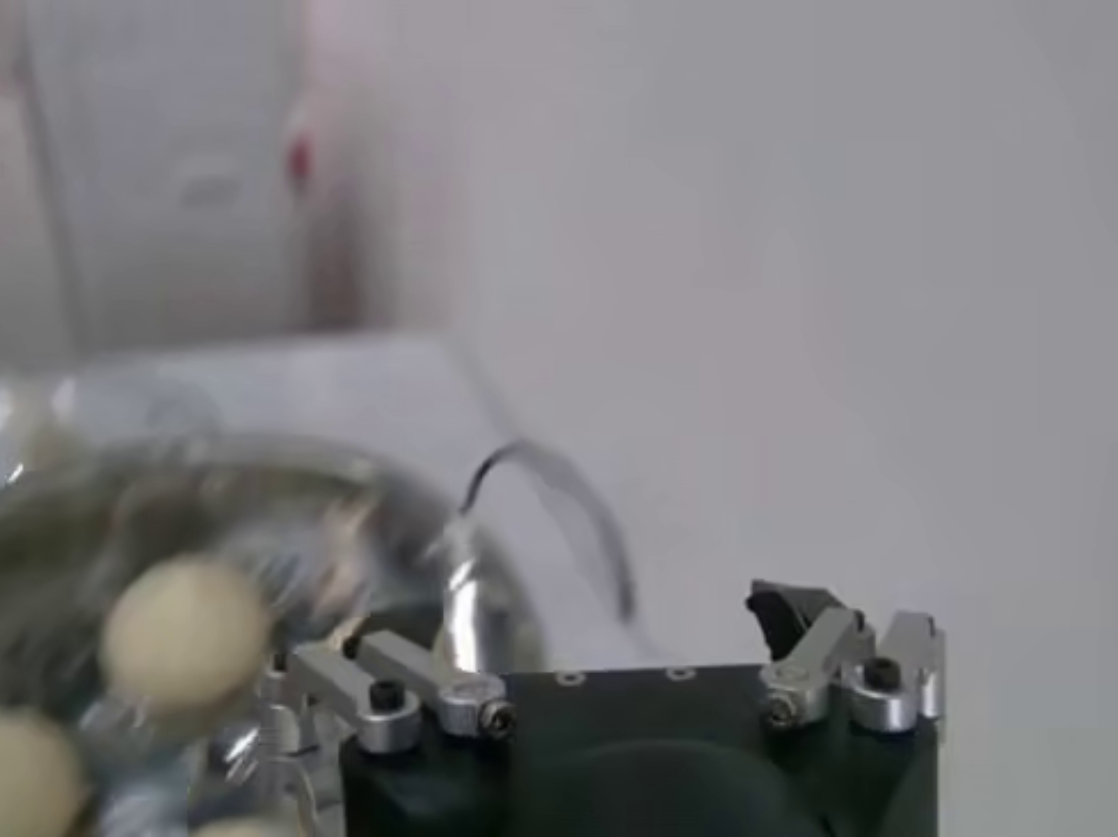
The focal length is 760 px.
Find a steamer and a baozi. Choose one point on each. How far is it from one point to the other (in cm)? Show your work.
Steamer: at (51, 488), depth ≈ 38.4 cm
Baozi: at (188, 632), depth ≈ 37.8 cm
Difference in the image plane ≈ 10.3 cm
Depth difference = 38.4 - 37.8 = 0.6 cm
Distance = √(difference in the image plane² + depth difference²) = √(10.3² + 0.6²) = 10.3 cm
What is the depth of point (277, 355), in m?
0.840
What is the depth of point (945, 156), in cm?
32.1
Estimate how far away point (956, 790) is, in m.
0.364
